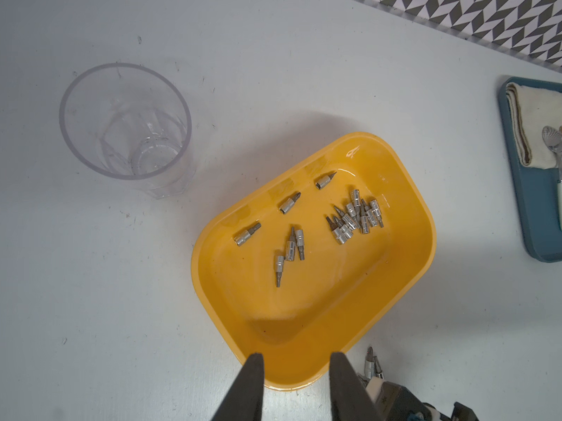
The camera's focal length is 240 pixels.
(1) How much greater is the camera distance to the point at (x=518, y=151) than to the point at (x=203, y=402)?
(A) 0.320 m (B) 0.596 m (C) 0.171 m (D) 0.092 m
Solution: C
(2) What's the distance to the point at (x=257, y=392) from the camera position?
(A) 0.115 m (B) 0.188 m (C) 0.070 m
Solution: C
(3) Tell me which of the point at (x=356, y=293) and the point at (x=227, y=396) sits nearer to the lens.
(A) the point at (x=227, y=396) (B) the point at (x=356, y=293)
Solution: A
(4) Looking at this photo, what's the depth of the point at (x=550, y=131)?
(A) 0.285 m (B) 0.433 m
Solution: B
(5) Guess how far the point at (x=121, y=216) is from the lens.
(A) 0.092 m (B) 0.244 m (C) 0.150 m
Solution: B
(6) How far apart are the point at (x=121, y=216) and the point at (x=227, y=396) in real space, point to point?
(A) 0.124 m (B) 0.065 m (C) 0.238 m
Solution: C
